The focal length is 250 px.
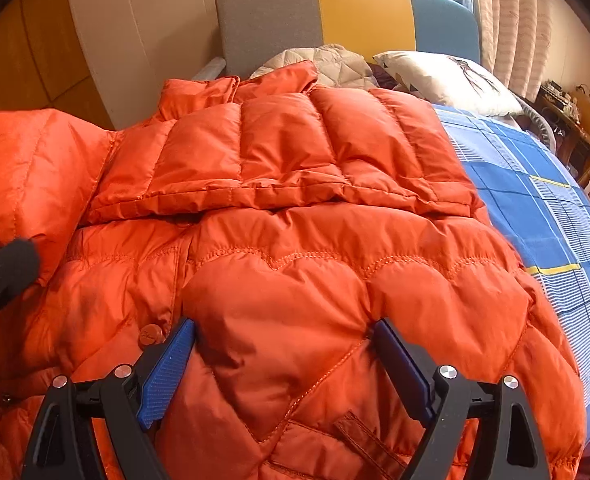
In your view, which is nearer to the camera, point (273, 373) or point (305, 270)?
point (273, 373)

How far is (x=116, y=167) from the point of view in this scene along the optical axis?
0.576ft

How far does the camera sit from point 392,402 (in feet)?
0.288

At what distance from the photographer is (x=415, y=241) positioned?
0.451 feet

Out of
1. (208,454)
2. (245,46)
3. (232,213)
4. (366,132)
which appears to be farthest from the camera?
(245,46)

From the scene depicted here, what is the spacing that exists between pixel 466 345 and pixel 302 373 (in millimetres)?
85

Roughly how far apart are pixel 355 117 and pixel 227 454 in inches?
9.32

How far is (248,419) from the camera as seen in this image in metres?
0.080

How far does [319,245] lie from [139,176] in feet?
0.495

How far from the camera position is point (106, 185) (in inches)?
6.50

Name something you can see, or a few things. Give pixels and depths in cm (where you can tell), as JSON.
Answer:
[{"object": "pale quilted garment", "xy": [326, 61], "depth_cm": 65.9}, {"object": "blue checked sheet", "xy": [536, 186]}, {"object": "white pillow", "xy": [447, 81], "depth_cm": 51.0}, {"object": "orange puffer jacket", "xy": [286, 235], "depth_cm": 14.4}]

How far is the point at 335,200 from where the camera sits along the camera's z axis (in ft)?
0.519

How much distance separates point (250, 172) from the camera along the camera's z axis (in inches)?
6.82

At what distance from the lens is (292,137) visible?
0.608ft

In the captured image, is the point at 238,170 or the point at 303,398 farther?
the point at 238,170

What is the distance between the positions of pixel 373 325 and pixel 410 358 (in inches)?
1.38

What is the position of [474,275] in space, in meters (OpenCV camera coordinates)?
(0.106, 0.019, 0.119)

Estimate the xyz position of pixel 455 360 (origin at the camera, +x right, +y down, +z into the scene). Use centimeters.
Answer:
(8.0, 5.7, 9.4)
